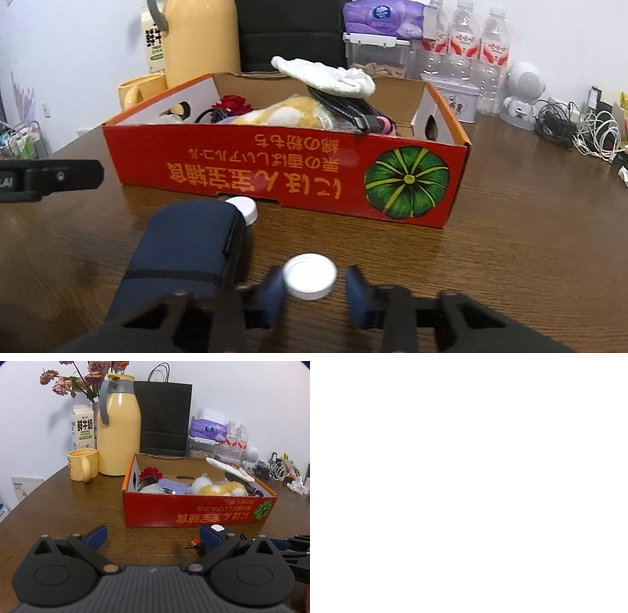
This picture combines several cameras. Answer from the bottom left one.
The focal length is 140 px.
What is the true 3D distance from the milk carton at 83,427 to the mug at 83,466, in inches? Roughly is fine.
8 inches
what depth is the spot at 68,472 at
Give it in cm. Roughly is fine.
44 centimeters
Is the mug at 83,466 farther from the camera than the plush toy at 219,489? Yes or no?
Yes
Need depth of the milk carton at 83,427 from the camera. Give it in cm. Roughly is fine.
43 centimeters
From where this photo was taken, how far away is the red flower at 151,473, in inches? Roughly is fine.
15 inches
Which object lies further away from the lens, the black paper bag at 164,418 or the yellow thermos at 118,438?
The black paper bag
